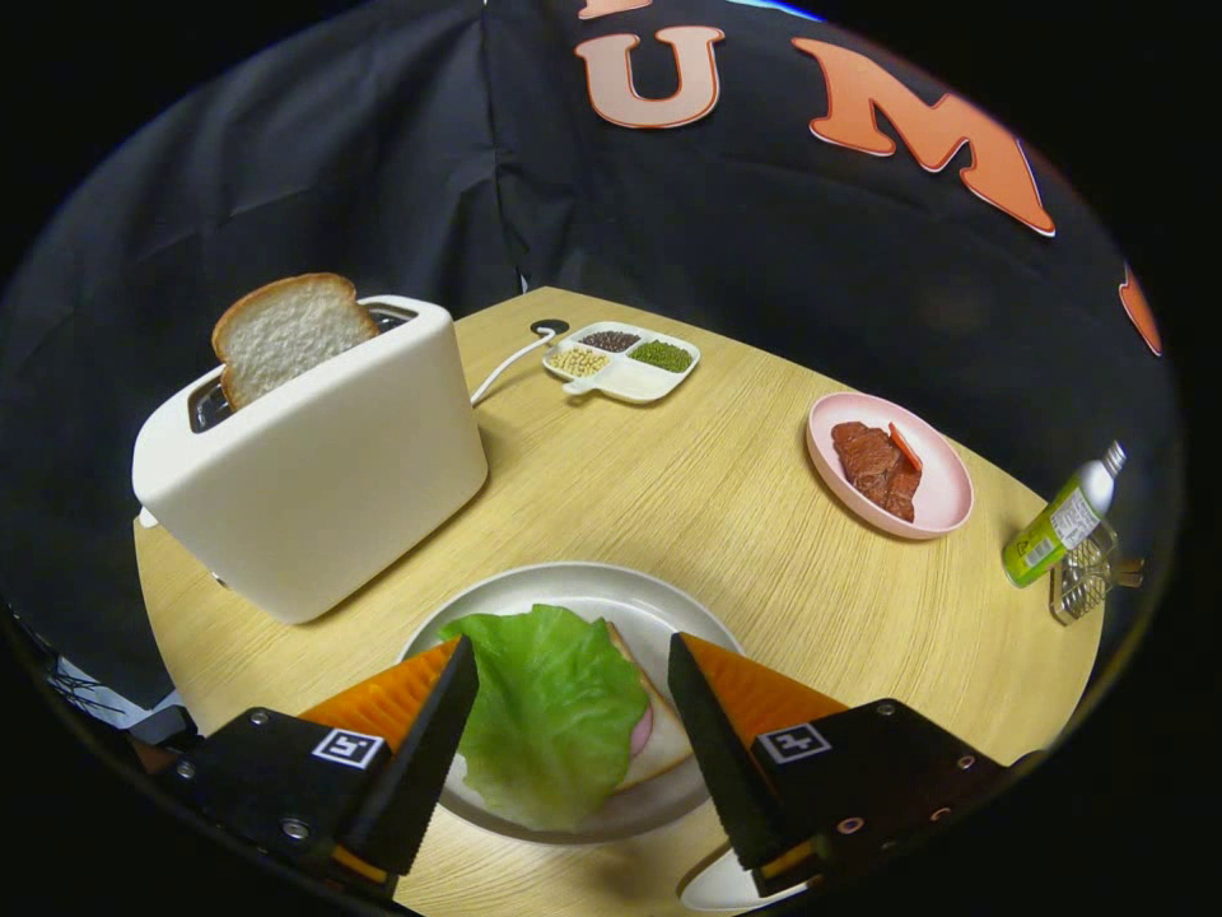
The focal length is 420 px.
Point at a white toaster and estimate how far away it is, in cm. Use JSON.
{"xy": [321, 471], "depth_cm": 18.8}
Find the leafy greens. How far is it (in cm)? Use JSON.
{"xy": [550, 713], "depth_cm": 17.4}
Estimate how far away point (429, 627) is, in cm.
20.7
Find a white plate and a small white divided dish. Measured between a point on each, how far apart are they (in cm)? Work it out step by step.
White plate: pixel (575, 592), depth ≈ 24.7 cm
Small white divided dish: pixel (621, 359), depth ≈ 44.9 cm
Offset in the image plane ≈ 23.6 cm
Depth offset = 44.9 - 24.7 = 20.2 cm
Straight-line distance = sqrt(offset in the image plane^2 + depth offset^2) = sqrt(23.6^2 + 20.2^2) = 31.1 cm
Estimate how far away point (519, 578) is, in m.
0.239
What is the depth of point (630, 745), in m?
0.163
